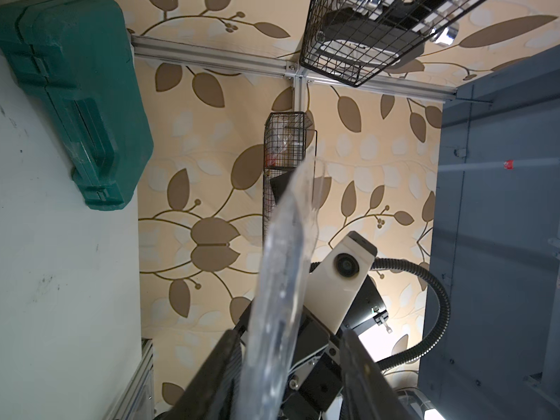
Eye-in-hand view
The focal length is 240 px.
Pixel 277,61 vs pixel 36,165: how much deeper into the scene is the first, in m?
0.349 meters

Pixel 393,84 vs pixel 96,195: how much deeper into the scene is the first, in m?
0.346 meters

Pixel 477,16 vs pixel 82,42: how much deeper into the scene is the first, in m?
0.145 meters

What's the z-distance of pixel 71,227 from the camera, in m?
0.354 meters

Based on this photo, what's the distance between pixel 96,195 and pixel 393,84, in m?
0.799 meters

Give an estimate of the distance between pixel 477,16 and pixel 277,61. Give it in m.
0.439 meters

